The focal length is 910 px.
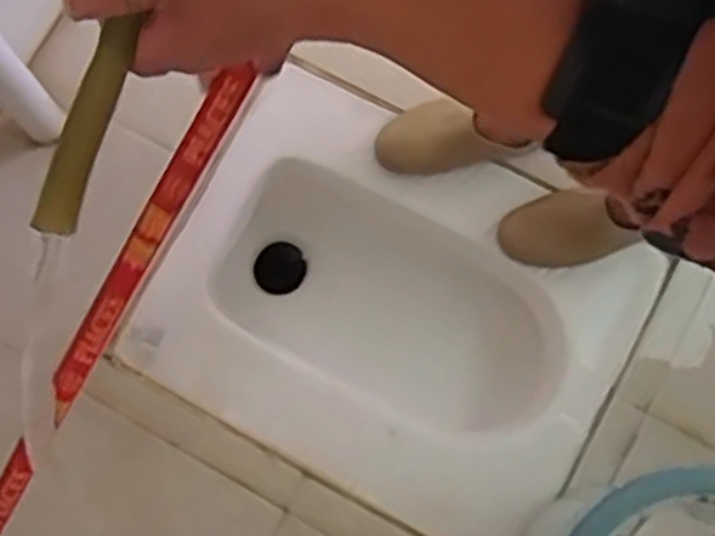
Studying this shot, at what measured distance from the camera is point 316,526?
40.78 inches

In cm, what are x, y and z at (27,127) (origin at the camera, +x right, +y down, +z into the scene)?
(-39.2, -16.6, 103.3)

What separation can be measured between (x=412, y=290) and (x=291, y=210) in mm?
182

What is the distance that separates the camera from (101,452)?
38.61 inches

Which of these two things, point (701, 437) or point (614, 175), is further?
point (701, 437)

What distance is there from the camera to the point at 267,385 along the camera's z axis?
1.050 m

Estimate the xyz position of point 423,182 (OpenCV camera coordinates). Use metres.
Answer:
(0.076, -0.102, 1.093)

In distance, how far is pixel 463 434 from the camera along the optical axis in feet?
3.525

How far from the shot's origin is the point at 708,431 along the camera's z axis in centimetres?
104.4

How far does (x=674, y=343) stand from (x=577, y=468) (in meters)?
0.177

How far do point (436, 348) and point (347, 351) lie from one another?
10.4cm

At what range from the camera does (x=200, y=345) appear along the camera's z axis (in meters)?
1.034

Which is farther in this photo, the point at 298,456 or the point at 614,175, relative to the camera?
the point at 298,456

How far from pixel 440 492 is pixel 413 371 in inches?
5.42

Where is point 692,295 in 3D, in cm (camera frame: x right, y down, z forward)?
(37.1, 2.9, 107.4)

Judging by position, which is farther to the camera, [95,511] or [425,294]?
[425,294]

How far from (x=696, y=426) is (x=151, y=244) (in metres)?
0.714

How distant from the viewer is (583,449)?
3.496 ft

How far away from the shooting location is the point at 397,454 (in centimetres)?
106.4

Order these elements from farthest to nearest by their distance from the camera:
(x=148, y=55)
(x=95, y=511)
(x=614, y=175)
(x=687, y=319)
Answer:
(x=687, y=319), (x=95, y=511), (x=148, y=55), (x=614, y=175)

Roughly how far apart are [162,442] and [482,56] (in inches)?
31.86

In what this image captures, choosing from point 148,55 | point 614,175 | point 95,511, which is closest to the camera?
point 614,175

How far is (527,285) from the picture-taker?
1.099 metres
